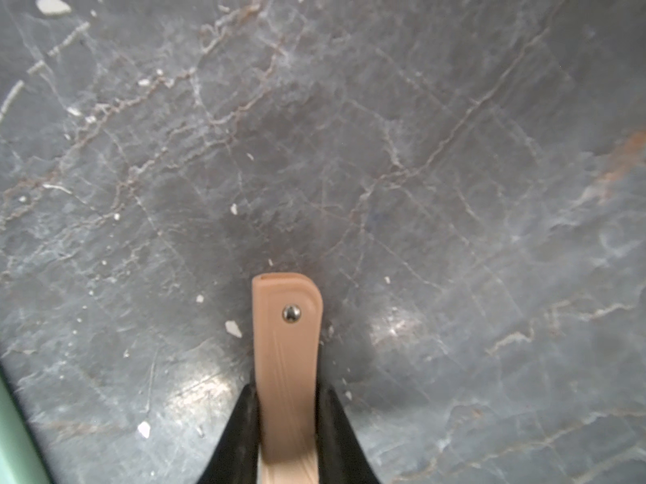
depth to the pink knife seen at (x=286, y=334)	83 millimeters
point-to-point distance the pink knife seen at (x=286, y=334)–the spot at pixel (x=35, y=44)	108 millimeters
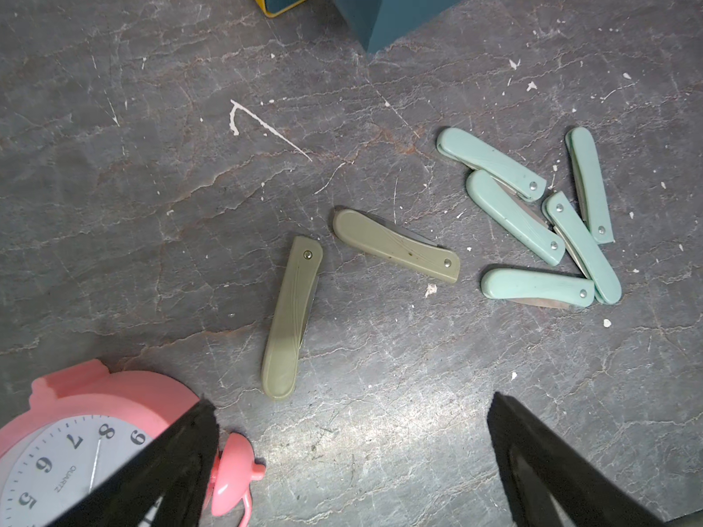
depth to the spot at pixel (x=438, y=374)	219 millimeters
point-to-point distance the pink alarm clock seen at (x=48, y=447)–the spot at pixel (x=356, y=122)	255 millimeters
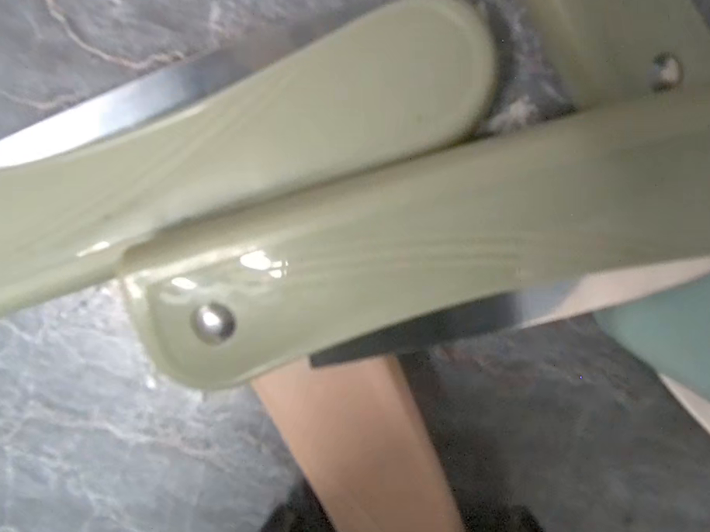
depth to the spot at pixel (x=440, y=430)	94 millimeters
point-to-point distance the spot at pixel (x=412, y=310)–the spot at pixel (x=247, y=219)	25 millimeters
